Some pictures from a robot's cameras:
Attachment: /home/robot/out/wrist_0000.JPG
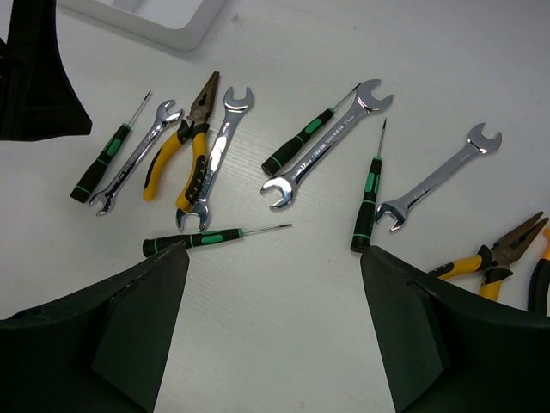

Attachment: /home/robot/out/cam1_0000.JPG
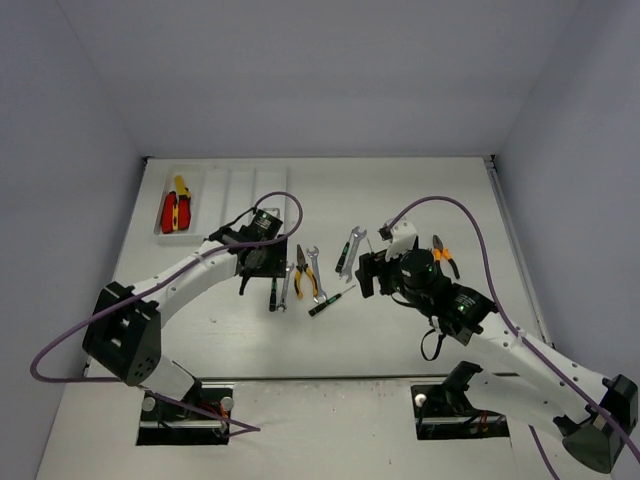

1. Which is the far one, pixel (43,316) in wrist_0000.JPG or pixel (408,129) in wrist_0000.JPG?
Pixel (408,129) in wrist_0000.JPG is the farther one.
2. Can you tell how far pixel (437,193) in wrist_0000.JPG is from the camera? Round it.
I'd estimate 0.33 m.
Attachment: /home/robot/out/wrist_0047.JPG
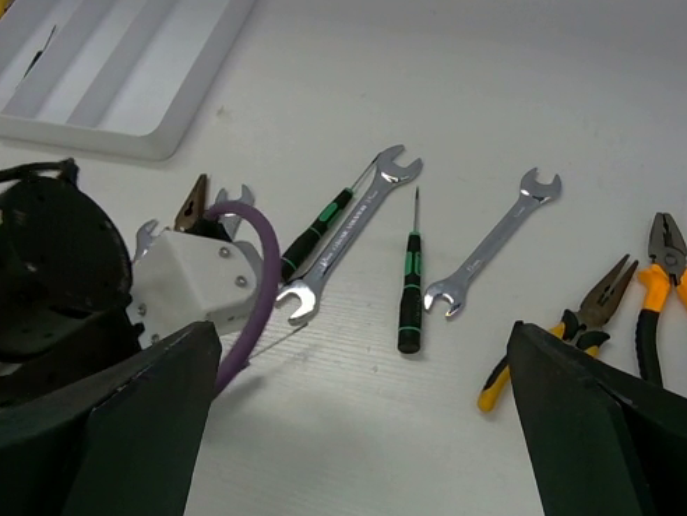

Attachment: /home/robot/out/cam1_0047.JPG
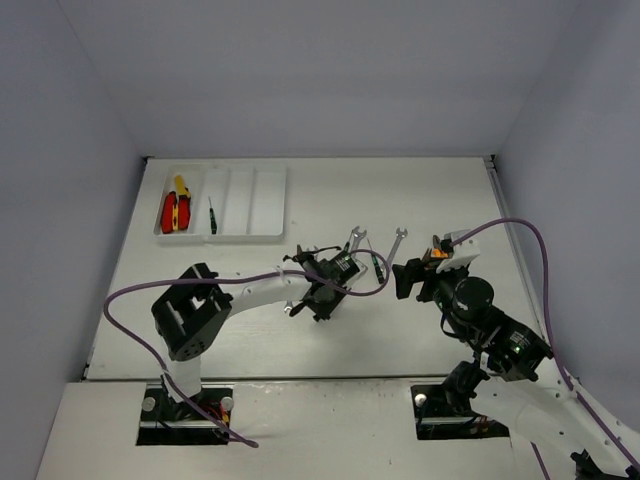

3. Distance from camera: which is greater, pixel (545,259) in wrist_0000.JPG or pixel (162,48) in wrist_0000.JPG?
Pixel (162,48) in wrist_0000.JPG, I'd say.
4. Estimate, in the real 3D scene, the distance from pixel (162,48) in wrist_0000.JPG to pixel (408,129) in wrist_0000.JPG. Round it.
Around 0.30 m, point to point.
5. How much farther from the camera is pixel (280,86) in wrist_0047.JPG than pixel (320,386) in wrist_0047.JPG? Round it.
I'd say 0.15 m.
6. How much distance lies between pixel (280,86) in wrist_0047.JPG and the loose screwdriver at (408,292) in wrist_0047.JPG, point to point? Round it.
Roughly 0.27 m in a straight line.
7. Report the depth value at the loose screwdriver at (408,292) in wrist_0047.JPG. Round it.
I'd say 0.40 m.
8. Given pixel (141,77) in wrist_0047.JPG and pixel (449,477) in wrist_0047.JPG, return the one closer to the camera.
Closer: pixel (449,477) in wrist_0047.JPG
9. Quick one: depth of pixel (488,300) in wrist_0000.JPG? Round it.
Maybe 0.08 m.
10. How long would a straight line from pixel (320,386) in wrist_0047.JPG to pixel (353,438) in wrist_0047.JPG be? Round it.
Around 0.04 m, point to point.
